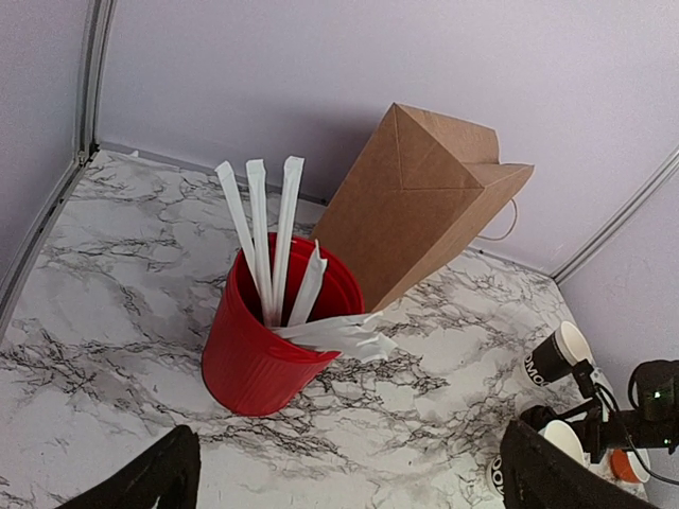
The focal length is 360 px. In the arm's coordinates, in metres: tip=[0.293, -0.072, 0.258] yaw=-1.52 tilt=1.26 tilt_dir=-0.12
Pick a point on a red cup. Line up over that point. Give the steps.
Red cup: pixel (265, 350)
Going straight down, the gripper lands at: (218, 504)
Error right in the image ≈ -0.002 m
Error up in the image ≈ 0.096 m
Image right, in the arm's axes = (cos(yaw), sin(yaw)) = (cos(-1.52), sin(-1.52)) = (0.051, -0.999)
Image up, in the arm's axes = (-sin(yaw), cos(yaw)) = (0.999, 0.051)
Move = error right × image right + error up × image up = -0.002 × (0.051, -0.999) + 0.096 × (0.999, 0.051) = (0.096, 0.007) m
Target = tip + move = (0.293, -0.072) + (0.096, 0.007) = (0.389, -0.065) m
Length of the move = √(0.096² + 0.007²) = 0.096 m
Lined up before moving (within 0.02 m)? 0.096 ≥ 0.02, so no
